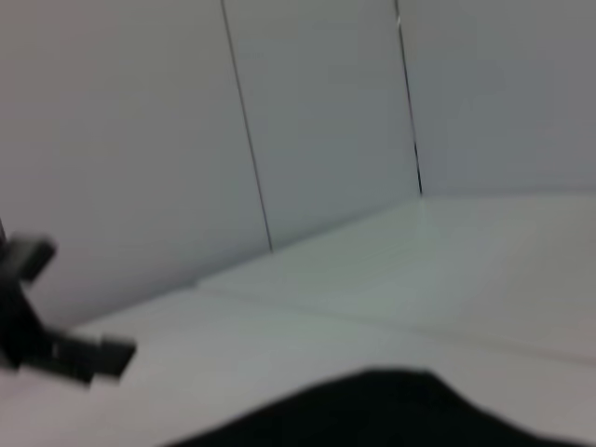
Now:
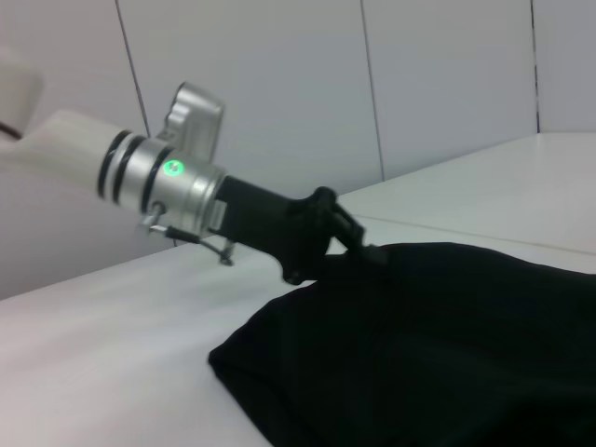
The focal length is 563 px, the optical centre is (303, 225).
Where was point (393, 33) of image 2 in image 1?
[271, 102]
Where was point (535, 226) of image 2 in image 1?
[415, 309]
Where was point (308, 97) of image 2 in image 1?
[184, 169]
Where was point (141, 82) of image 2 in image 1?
out of view
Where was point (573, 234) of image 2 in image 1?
[452, 318]
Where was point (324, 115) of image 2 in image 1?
[202, 187]
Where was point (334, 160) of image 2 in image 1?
[216, 234]
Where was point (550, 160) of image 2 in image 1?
[431, 226]
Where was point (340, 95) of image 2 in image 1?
[219, 166]
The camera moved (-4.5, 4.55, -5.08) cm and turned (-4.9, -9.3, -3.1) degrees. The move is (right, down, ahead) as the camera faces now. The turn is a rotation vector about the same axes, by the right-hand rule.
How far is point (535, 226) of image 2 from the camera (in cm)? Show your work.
In image 1: (415, 309)
Lens distortion: small
With the camera's turn undone = (415, 309) rotated by (4.9, 9.3, 3.1) degrees = (509, 272)
Shift in y = 272 - 226 = 46 px
Pixels from centre = 272 - 225 = 47 px
Depth = (focal length × move down - pixels from centre × move ahead) / shift = (563 × 4.55 - 47 × (-5.08)) / 46 = (2561.65 - (-238.76)) / 46 = 2800.41 / 46 = 60.9 cm
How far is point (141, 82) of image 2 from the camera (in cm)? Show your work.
In image 1: out of view, so can't triangulate
Estimated depth ≈ 81.9 cm
